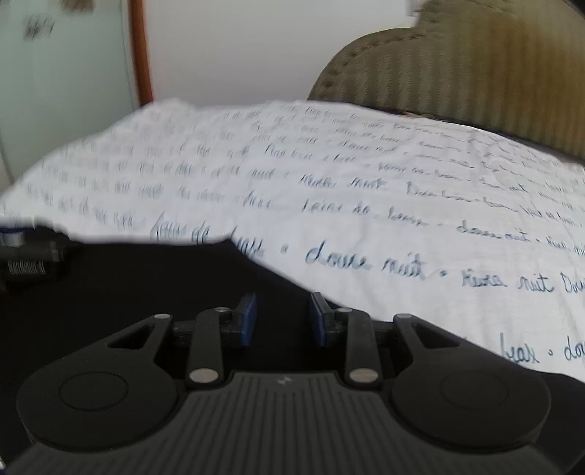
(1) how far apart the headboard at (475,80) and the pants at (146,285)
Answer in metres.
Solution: Close to 1.101 metres.
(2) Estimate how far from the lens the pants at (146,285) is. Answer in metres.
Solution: Approximately 0.164 metres.
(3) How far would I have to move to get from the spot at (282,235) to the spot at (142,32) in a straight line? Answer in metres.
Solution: Roughly 1.283 metres.
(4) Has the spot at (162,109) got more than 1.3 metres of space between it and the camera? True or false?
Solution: False.
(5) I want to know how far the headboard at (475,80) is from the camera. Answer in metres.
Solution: 0.685 metres, roughly.
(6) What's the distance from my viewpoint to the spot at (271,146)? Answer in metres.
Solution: Roughly 0.408 metres.
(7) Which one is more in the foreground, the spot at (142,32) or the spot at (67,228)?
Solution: The spot at (67,228) is closer to the camera.
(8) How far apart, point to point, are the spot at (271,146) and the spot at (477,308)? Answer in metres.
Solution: It comes to 0.353 metres.
